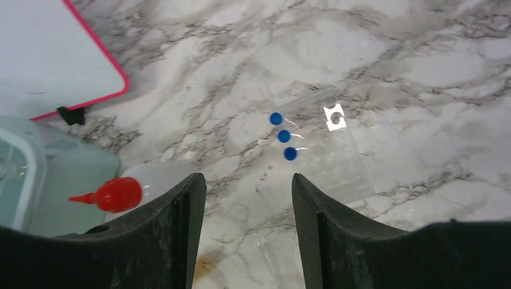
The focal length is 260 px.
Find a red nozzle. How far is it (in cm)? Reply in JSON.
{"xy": [117, 197], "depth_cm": 24.3}
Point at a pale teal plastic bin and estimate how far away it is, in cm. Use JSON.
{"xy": [55, 168], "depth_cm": 29.2}
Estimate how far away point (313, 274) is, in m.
0.092
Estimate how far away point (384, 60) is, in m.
0.313
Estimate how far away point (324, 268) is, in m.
0.075
